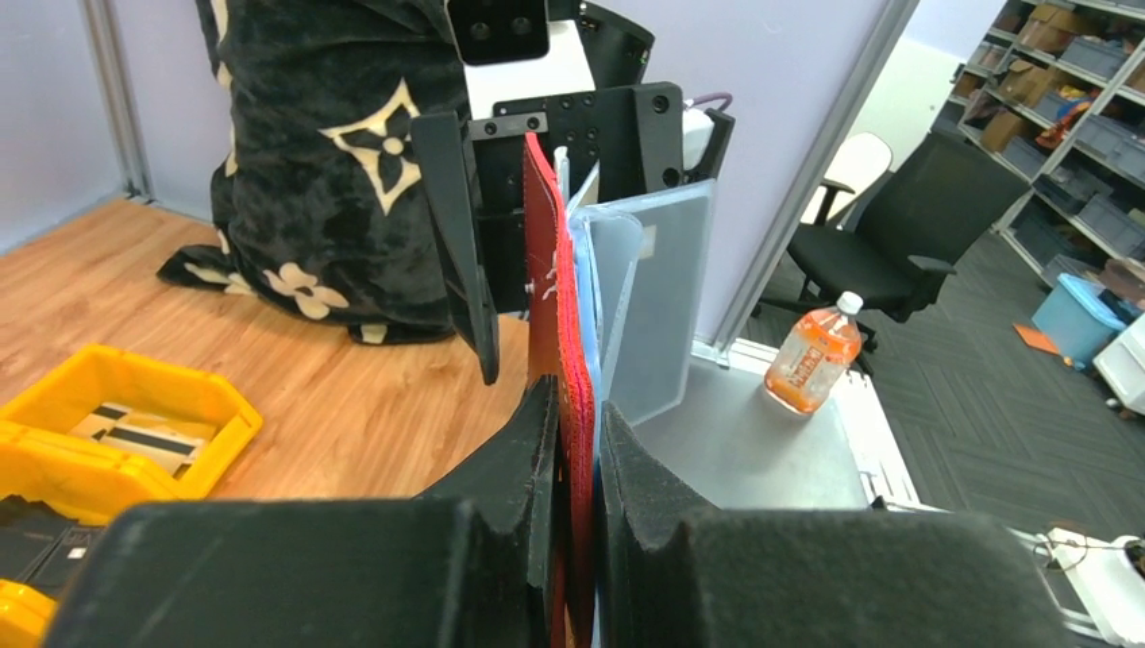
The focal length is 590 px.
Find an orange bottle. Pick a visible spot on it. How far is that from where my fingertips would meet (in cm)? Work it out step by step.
Where the fingertips would meet: pixel (580, 402), depth ≈ 14.9 cm
Orange bottle: pixel (821, 347), depth ≈ 85.2 cm
Forward = object depth - fingertip depth = 85.2 - 14.9 = 70.3 cm
Right of the fingertips ≈ 35.0 cm
Down from the fingertips ≈ 0.7 cm
Total distance = √(forward² + right² + down²) = √(70.3² + 35.0² + 0.7²) = 78.5 cm
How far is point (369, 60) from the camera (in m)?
0.608
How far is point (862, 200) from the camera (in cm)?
273.2
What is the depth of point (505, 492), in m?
0.083
